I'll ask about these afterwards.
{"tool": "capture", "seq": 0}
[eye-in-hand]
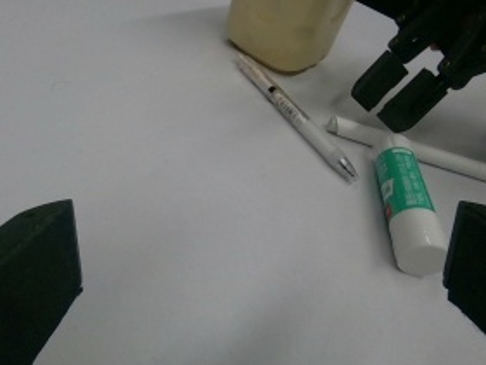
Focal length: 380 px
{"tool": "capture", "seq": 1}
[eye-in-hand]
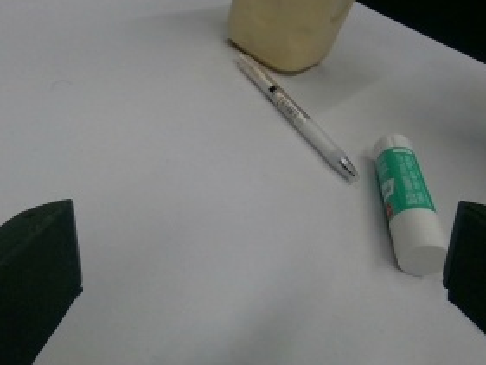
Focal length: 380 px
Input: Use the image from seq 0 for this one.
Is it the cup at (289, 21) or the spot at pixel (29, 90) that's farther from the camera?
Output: The cup at (289, 21).
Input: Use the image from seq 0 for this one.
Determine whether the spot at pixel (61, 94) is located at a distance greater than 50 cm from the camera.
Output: No.
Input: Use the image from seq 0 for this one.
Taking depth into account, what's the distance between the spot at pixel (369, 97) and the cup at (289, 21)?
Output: 8.5 cm.
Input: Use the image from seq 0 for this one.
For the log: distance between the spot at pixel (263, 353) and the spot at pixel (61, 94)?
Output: 18.9 cm.
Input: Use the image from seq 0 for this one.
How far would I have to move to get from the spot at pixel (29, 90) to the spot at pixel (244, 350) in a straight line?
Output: 19.1 cm.
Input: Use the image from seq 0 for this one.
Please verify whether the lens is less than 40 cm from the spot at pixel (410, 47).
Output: Yes.
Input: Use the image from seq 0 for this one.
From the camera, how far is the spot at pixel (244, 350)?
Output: 14.8 cm.
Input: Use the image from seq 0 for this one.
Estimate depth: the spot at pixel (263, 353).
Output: 14.9 cm.
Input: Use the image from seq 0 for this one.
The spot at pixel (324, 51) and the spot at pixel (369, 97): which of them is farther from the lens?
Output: The spot at pixel (324, 51).
